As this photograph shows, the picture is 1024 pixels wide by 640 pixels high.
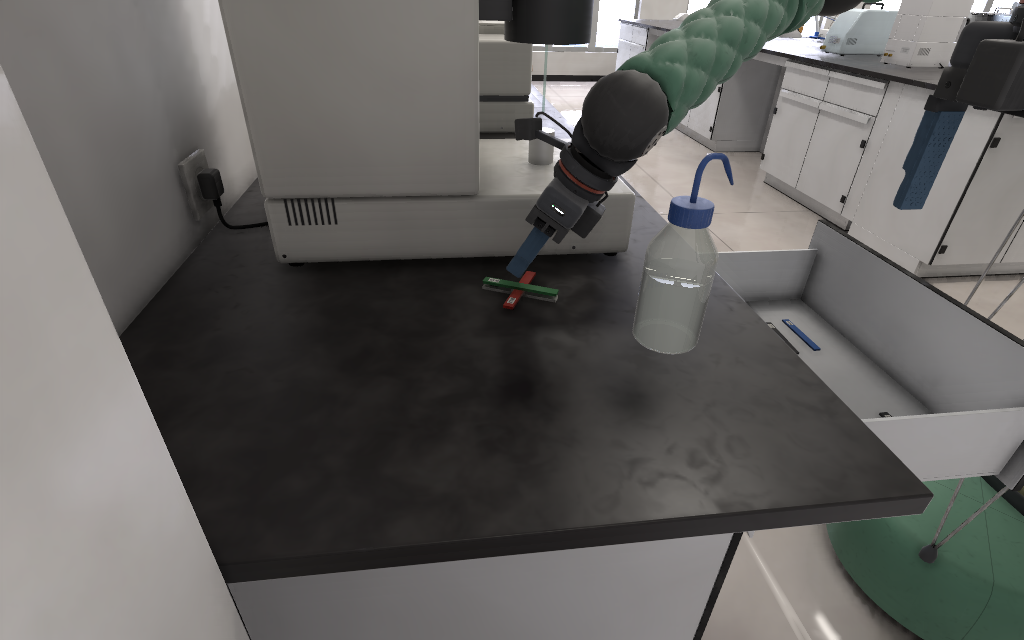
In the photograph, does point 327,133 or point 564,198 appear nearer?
point 564,198

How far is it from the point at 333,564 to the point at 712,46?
610mm

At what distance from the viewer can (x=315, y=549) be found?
0.383 m

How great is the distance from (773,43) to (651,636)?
4.573 m

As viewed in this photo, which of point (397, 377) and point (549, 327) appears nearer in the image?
point (397, 377)

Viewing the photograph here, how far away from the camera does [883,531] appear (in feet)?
3.929

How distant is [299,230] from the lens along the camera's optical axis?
2.349ft

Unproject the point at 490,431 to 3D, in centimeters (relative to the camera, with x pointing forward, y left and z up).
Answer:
(48.8, 1.9, -10.1)

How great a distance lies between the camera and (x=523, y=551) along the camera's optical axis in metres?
0.408

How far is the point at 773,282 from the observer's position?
1.081m

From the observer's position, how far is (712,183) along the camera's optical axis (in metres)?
3.901

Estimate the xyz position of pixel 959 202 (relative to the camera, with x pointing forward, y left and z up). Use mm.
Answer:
(2412, -1998, 525)

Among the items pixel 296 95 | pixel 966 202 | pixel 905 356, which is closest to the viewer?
pixel 296 95

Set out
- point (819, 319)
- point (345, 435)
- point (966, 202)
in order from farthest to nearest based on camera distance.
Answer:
point (966, 202) → point (819, 319) → point (345, 435)

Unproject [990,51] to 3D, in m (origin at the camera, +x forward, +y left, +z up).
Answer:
(0.322, -0.285, 0.160)

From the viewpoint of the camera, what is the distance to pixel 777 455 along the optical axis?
0.472 meters

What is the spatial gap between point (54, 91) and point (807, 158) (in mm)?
3750

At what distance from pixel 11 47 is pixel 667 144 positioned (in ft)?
16.122

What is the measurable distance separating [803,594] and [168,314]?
141.1cm

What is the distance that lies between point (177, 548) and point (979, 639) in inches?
57.91

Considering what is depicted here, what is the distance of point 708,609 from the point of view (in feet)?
2.525

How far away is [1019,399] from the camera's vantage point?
2.279 ft

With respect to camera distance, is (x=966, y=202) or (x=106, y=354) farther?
(x=966, y=202)
